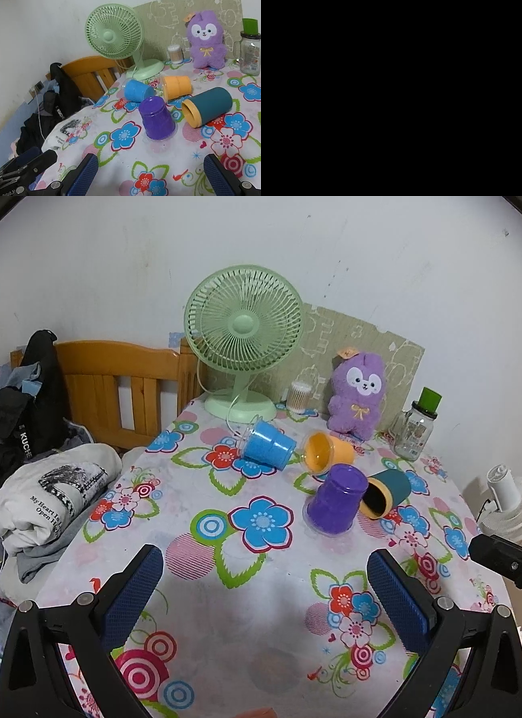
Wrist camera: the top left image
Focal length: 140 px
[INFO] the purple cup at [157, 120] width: 2.3 in
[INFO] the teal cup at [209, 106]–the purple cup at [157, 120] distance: 4.4 in
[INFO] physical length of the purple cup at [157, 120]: 3.7 in
